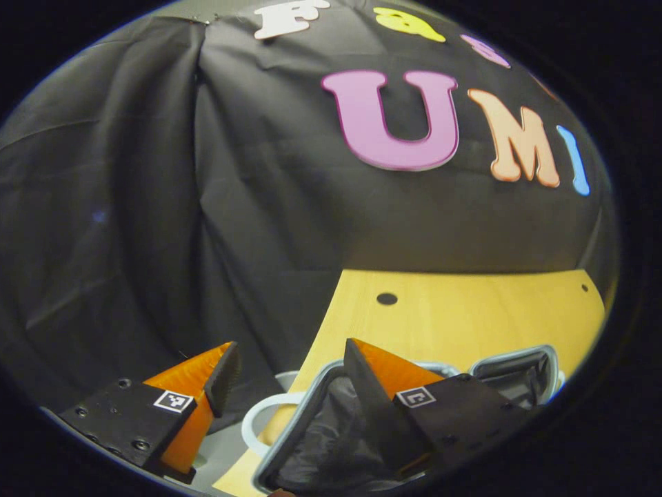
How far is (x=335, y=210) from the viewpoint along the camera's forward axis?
553 millimetres

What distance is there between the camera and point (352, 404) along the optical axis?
0.237 metres

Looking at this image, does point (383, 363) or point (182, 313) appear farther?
point (182, 313)

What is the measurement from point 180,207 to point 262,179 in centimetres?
23.8

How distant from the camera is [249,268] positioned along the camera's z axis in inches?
26.23

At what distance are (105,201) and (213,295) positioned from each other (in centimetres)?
44.6

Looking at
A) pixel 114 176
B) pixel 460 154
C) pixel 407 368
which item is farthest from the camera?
pixel 460 154

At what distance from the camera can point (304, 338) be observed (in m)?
0.832

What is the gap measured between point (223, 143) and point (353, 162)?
1.144 ft

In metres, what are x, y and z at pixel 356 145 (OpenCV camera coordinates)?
(0.068, -0.263, 0.455)

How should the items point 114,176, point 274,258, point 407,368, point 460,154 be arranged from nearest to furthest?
point 407,368 < point 114,176 < point 460,154 < point 274,258

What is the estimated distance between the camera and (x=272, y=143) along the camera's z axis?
475 millimetres

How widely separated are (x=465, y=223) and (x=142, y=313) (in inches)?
34.49

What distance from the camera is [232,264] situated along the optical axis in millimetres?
646

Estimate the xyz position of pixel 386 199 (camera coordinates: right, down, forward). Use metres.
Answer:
(0.138, -0.132, 0.514)

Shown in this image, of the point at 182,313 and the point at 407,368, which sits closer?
the point at 407,368

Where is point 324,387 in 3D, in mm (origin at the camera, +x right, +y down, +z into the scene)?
(2, 221, 254)

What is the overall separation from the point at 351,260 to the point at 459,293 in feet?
1.076

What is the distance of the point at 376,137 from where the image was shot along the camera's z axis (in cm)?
43.4

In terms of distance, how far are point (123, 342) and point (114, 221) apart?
0.346 meters

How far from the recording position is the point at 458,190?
46.5 centimetres

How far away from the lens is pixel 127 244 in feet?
1.133

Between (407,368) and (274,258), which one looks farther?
(274,258)
